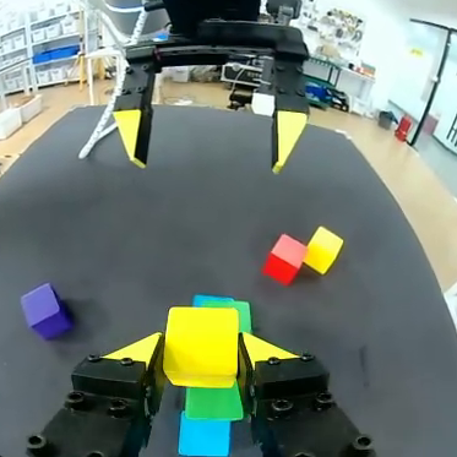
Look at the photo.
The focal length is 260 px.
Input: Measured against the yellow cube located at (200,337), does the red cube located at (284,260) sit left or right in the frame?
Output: right
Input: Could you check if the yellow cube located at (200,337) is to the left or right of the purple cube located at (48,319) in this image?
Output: right
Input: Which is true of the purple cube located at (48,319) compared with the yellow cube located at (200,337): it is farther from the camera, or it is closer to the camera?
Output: farther
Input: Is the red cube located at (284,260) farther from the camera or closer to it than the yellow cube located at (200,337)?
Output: farther
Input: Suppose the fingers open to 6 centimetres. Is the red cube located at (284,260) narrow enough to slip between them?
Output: yes
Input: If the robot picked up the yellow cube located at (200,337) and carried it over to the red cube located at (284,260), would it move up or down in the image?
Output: up
